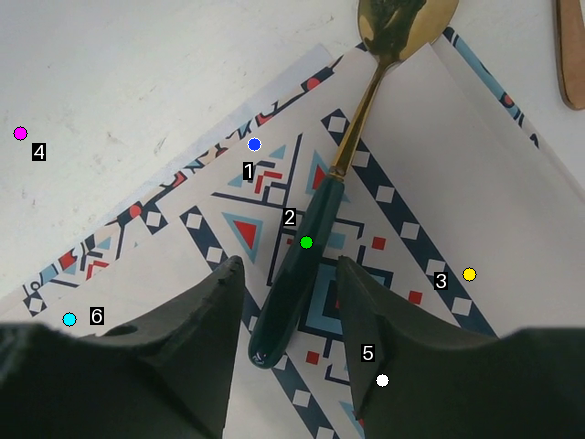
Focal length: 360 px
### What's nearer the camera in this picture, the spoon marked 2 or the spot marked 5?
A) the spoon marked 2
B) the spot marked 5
B

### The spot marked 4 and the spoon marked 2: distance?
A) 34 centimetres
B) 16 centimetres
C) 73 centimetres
B

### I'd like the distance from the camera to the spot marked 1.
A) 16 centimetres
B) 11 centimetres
A

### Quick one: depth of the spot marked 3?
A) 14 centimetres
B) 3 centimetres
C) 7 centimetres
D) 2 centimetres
A

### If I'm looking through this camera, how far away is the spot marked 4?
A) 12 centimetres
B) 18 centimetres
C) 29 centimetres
B

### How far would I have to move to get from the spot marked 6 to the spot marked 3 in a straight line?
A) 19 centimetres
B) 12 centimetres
A

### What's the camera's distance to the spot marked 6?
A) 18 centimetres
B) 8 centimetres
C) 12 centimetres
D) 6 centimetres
A

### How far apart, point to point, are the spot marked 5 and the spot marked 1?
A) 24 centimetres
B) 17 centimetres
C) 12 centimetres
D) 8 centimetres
C

